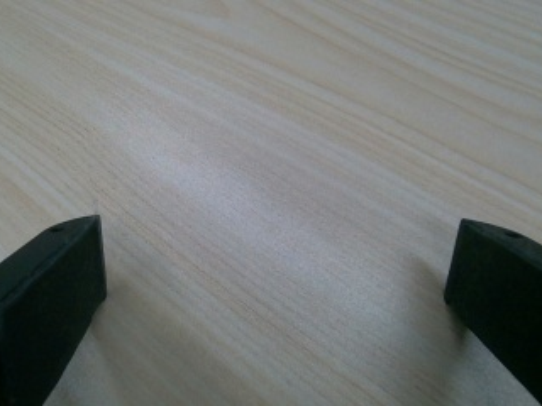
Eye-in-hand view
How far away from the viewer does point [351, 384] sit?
Its depth is about 9.0cm.
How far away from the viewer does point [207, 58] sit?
Its depth is about 13.8cm.
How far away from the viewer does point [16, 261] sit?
Its depth is about 5.8cm.
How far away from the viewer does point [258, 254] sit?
Its depth is about 10.3cm.
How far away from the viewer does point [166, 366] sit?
Its depth is about 8.8cm.
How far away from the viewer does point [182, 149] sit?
Its depth is about 11.8cm.
